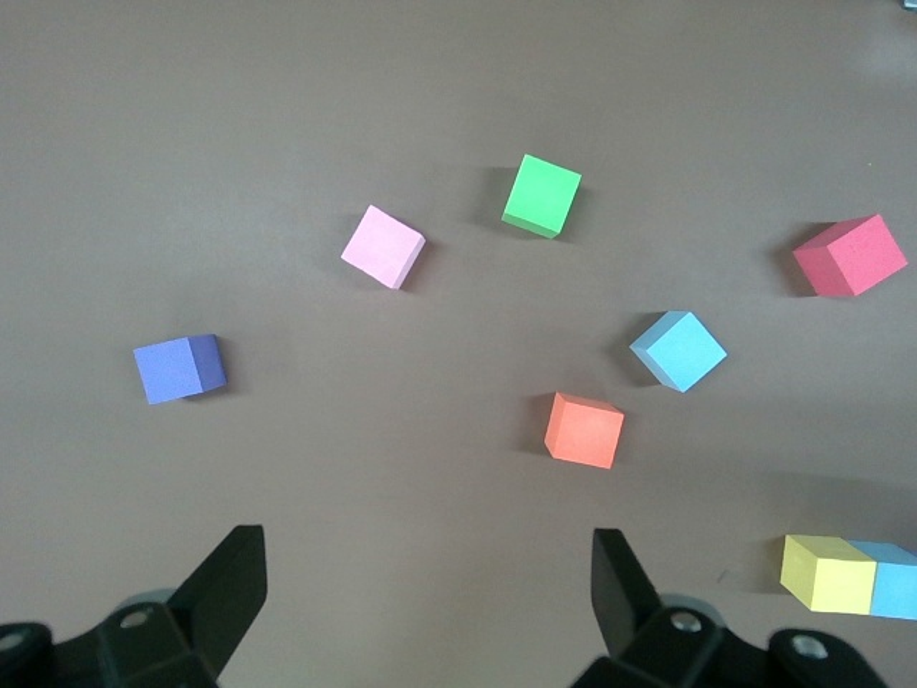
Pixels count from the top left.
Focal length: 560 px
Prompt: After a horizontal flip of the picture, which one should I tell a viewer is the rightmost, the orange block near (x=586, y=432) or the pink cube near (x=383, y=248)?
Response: the pink cube

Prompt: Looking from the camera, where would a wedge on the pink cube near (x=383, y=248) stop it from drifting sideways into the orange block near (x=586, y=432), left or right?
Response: right

